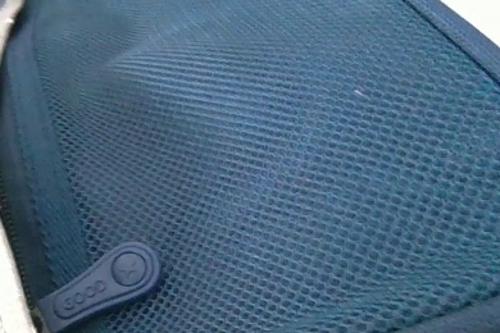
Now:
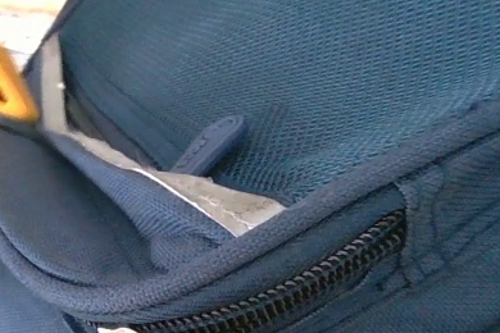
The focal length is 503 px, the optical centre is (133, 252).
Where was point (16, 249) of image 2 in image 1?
moved
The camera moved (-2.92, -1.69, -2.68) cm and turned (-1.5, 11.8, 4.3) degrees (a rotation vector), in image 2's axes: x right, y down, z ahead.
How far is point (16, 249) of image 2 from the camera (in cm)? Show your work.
In image 1: it moved, so can't triangulate
Depth by eye ≈ 12.4 cm
